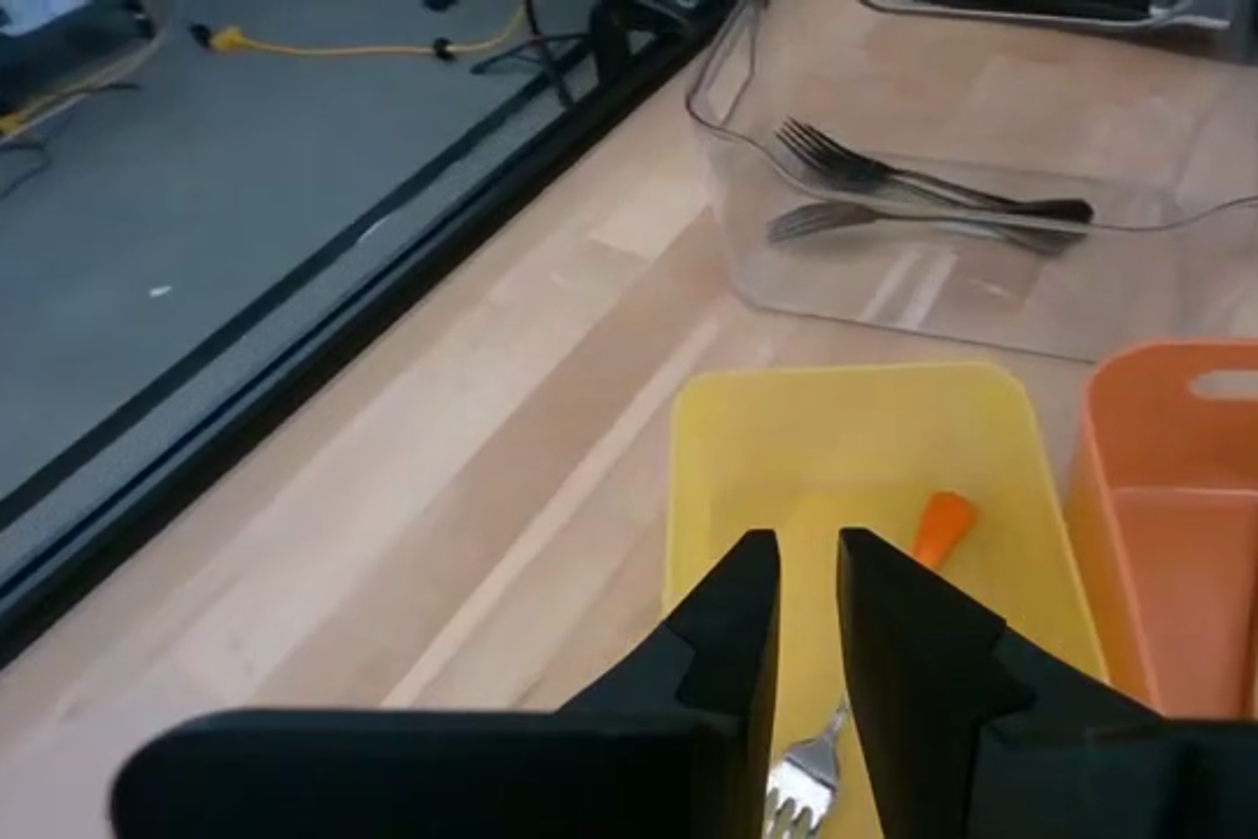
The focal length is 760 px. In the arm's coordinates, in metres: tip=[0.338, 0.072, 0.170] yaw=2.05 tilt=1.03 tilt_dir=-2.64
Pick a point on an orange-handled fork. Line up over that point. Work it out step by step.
Orange-handled fork: pixel (802, 772)
Spot straight below the gripper: (788, 811)
Offset right in the image ≈ 0.005 m
Offset up in the image ≈ 0.012 m
Image right, in the arm's axes = (cos(yaw), sin(yaw)) = (cos(2.05), sin(2.05)) = (-0.461, 0.887)
Image up, in the arm's axes = (-sin(yaw), cos(yaw)) = (-0.887, -0.461)
Move = offset right × image right + offset up × image up = 0.005 × (-0.461, 0.887) + 0.012 × (-0.887, -0.461) = (-0.013, -0.001) m
New position = tip + move = (0.338, 0.072) + (-0.013, -0.001) = (0.325, 0.071) m
Distance to move = √((-0.013)² + (-0.001)²) = 0.013 m
Lined up before the move (within 0.02 m)? 0.013 < 0.02, so yes
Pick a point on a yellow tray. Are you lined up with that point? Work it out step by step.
Yellow tray: pixel (751, 467)
Spot straight below the gripper: (788, 811)
Offset right in the image ≈ -0.009 m
Offset up in the image ≈ 0.130 m
Image right, in the arm's axes = (cos(yaw), sin(yaw)) = (cos(2.05), sin(2.05)) = (-0.461, 0.887)
Image up, in the arm's axes = (-sin(yaw), cos(yaw)) = (-0.887, -0.461)
Move = offset right × image right + offset up × image up = -0.009 × (-0.461, 0.887) + 0.130 × (-0.887, -0.461) = (-0.111, -0.068) m
New position = tip + move = (0.338, 0.072) + (-0.111, -0.068) = (0.227, 0.004) m
Distance to move = √((-0.111)² + (-0.068)²) = 0.130 m
Lined up (within 0.02 m)? 0.130 ≥ 0.02, so no
